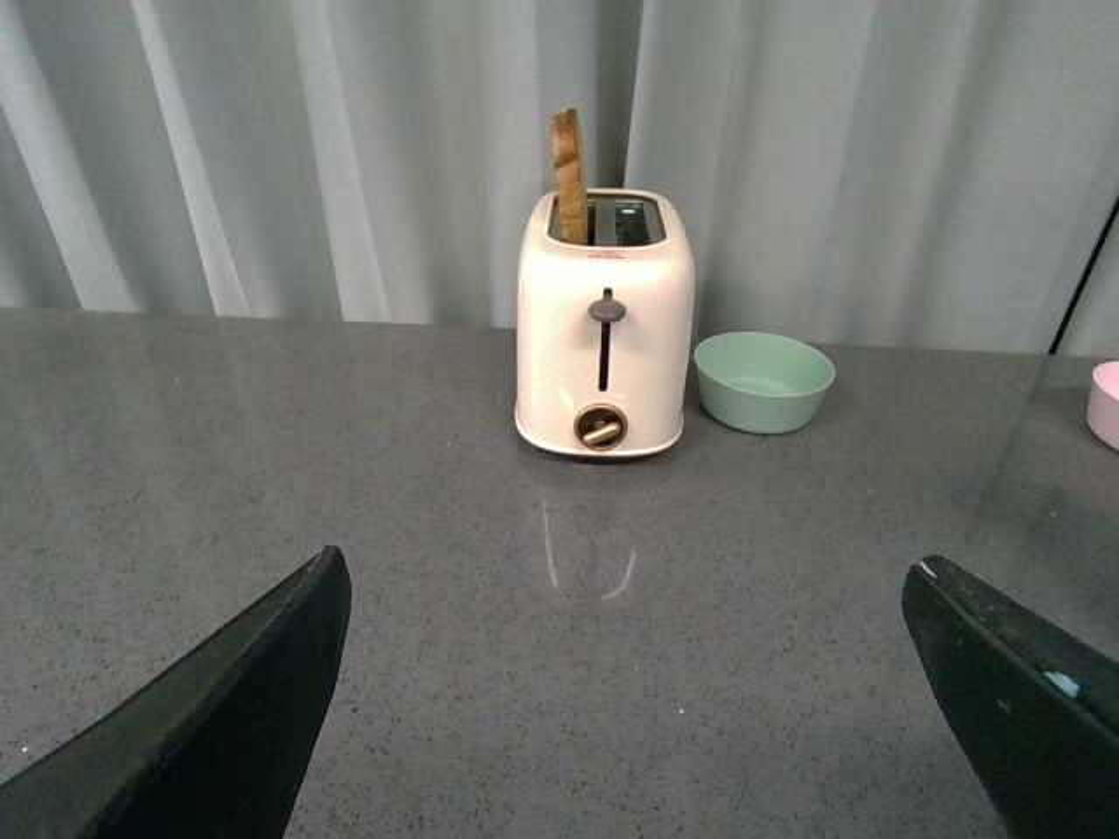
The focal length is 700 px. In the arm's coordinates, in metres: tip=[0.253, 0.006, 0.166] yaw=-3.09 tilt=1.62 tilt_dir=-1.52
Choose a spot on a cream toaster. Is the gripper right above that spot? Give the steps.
Cream toaster: at (604, 306)
Going straight down, the gripper lands: below the picture
Gap right in the picture ≈ 0.026 m
Gap up in the picture ≈ 0.369 m
Picture right, in the arm's axes = (cos(yaw), sin(yaw)) = (cos(-3.09), sin(-3.09)) = (-0.999, -0.052)
Picture up, in the arm's axes = (-sin(yaw), cos(yaw)) = (0.052, -0.999)
Move = gap right × picture right + gap up × picture up = 0.026 × (-0.999, -0.052) + 0.369 × (0.052, -0.999) = (-0.007, -0.370) m
Goal = tip + move = (0.253, 0.006) + (-0.007, -0.370) = (0.246, -0.364) m
Length of the move = √((-0.007)² + (-0.370)²) = 0.370 m
Lined up (within 0.02 m)? 0.370 ≥ 0.02, so no
